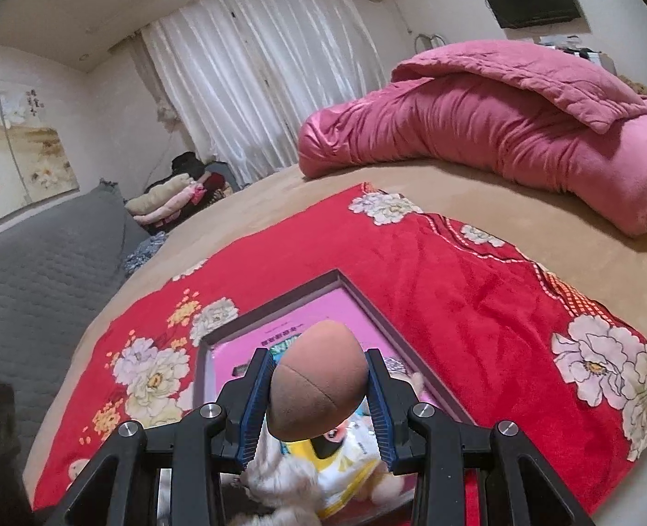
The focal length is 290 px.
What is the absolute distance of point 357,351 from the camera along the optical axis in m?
0.105

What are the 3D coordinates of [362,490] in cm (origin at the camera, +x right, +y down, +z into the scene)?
(2.7, 15.0, 14.4)

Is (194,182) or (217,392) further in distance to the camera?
(194,182)

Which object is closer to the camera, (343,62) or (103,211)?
(103,211)

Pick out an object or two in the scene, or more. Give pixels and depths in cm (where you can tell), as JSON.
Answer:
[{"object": "cream plush toy", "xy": [279, 488]}, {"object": "red floral blanket", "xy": [464, 298], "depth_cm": 28.6}, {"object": "rolled pink quilt", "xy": [510, 132], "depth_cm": 40.6}]

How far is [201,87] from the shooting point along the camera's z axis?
2222 mm

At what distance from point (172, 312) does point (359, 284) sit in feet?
1.440

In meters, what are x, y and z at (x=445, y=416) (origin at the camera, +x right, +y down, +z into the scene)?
(0.036, 0.044, 0.069)

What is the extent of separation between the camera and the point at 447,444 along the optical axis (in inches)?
2.30

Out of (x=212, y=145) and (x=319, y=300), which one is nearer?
(x=319, y=300)

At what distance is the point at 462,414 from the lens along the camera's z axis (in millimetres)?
164

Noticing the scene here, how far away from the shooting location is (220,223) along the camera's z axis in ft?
3.826

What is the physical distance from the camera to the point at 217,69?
2.200 metres

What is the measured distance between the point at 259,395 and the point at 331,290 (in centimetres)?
31.6

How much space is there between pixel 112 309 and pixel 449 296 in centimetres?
110.0

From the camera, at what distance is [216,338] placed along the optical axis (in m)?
0.379

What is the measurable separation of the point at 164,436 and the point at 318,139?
3.631 feet

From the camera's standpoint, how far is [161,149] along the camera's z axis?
239.1 cm
